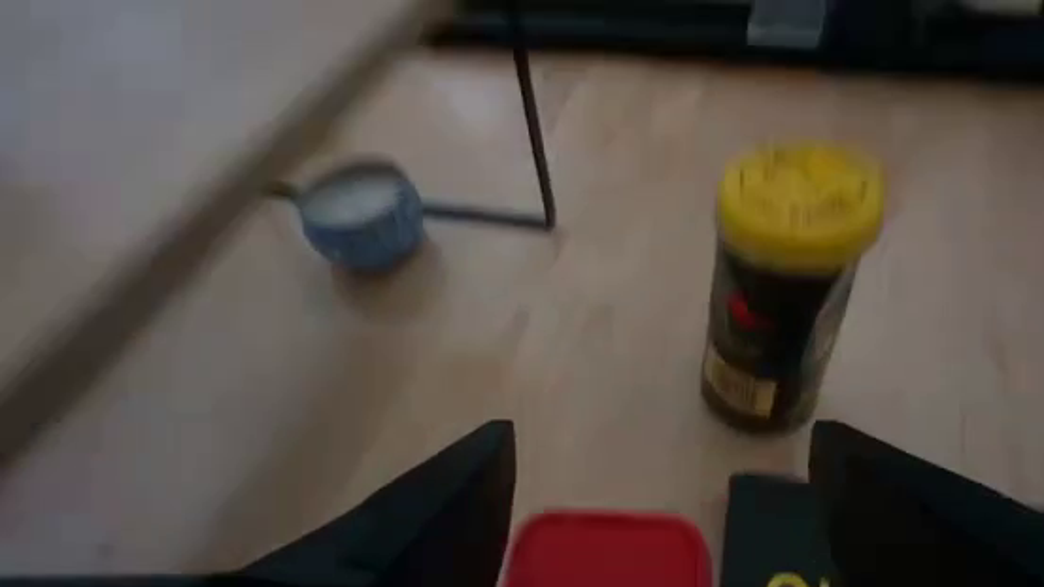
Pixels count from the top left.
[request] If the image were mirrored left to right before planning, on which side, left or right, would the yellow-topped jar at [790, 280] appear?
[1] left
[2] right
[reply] 1
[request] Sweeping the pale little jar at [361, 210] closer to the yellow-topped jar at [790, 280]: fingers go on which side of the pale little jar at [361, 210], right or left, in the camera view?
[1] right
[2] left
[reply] 2
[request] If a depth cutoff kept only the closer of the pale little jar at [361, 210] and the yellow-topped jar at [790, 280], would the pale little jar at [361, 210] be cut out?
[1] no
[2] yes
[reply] 2
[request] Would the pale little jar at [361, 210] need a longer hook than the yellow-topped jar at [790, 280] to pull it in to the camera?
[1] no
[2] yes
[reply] 2
